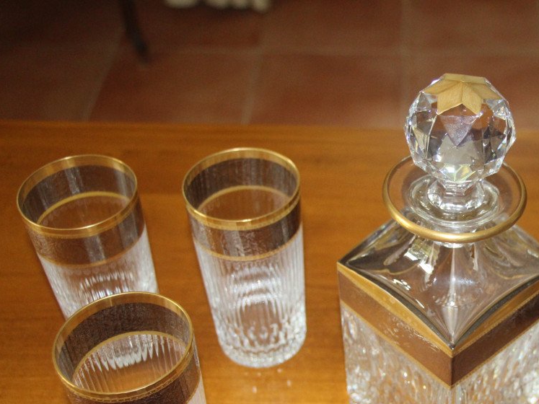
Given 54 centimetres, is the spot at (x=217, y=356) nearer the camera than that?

no

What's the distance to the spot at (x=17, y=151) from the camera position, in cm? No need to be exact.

91

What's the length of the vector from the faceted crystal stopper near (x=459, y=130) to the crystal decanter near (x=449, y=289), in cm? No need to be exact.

9

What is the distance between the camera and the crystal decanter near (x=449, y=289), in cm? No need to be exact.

70

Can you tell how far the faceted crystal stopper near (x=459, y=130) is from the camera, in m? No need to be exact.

0.66

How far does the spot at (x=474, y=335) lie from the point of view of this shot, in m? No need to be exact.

0.69

